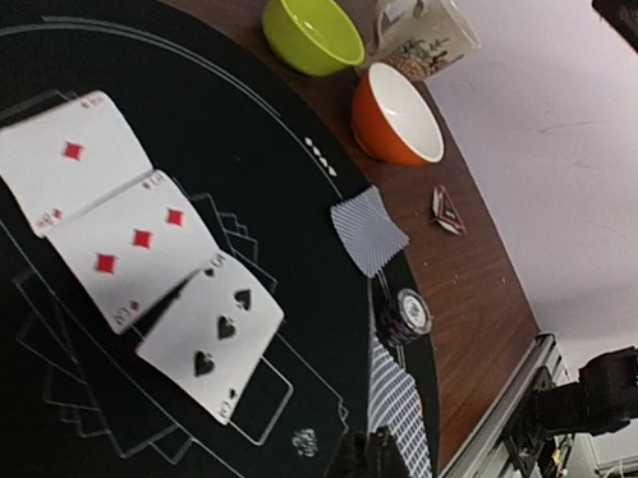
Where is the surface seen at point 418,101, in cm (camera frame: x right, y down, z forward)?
(10.9, -15.3, 45.2)

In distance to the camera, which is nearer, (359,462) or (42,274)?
(359,462)

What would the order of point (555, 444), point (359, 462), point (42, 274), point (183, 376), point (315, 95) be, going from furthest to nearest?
point (555, 444)
point (315, 95)
point (183, 376)
point (42, 274)
point (359, 462)

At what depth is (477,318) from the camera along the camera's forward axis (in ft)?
1.512

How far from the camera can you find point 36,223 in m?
0.178

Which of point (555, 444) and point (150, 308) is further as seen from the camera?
point (555, 444)

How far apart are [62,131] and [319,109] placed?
251mm

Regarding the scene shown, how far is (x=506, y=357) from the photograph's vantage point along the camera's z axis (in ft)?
1.567

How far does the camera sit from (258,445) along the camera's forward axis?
21.6 centimetres

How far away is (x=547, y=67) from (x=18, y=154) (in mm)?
705

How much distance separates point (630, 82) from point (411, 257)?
47.7 cm

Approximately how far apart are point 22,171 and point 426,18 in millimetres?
411

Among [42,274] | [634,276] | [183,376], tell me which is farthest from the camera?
[634,276]

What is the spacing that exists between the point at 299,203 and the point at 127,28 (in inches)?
7.30

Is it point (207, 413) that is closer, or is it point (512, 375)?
point (207, 413)

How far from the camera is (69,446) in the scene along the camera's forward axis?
151 mm

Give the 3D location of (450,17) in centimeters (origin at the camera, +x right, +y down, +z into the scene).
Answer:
(13.6, -23.8, 40.3)

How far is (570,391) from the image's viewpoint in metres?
0.419

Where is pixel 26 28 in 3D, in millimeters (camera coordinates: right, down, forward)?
(-184, -126, 203)

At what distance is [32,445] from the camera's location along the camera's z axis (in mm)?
140

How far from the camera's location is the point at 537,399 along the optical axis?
448mm

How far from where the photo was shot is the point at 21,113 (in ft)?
0.621

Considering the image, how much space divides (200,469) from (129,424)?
1.65 inches
